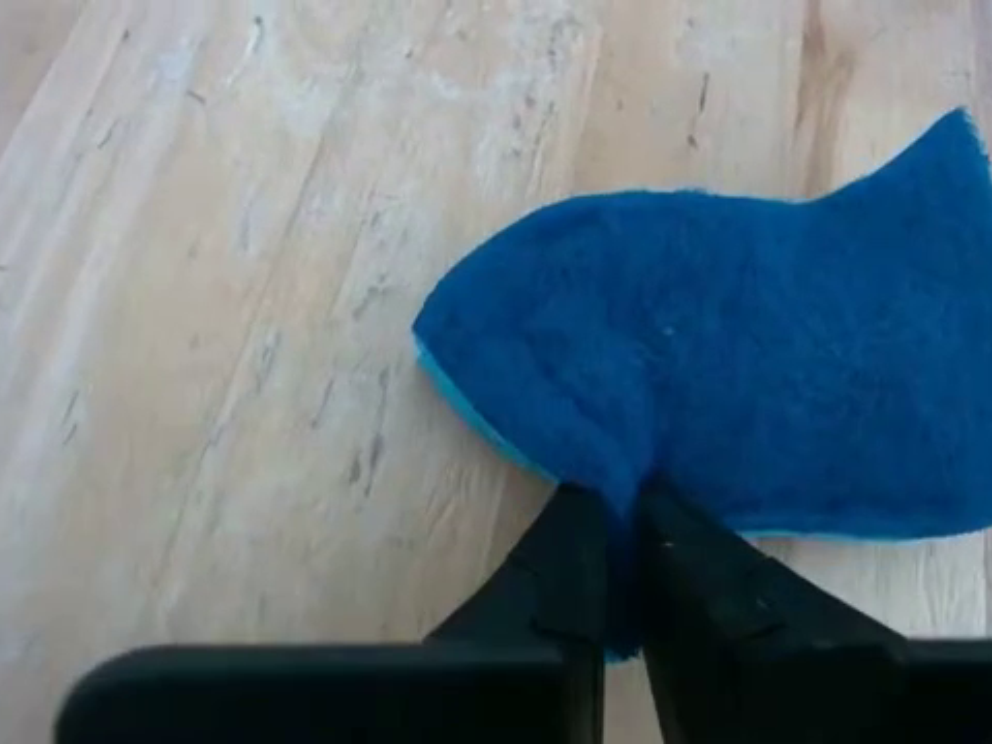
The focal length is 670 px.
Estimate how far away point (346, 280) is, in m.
0.109
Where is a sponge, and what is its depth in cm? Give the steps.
Position in the image: (788, 373)
Endpoints: (716, 195), (794, 535)
Span in pixels = sqrt((794 - 716)^2 + (535 - 195)^2) = 349 px
True span ≈ 5.8 cm
Distance = focal length * true span / span in pixels = 670 * 5.8 / 349 = 11.1 cm
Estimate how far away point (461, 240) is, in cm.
11.5
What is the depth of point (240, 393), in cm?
10.1
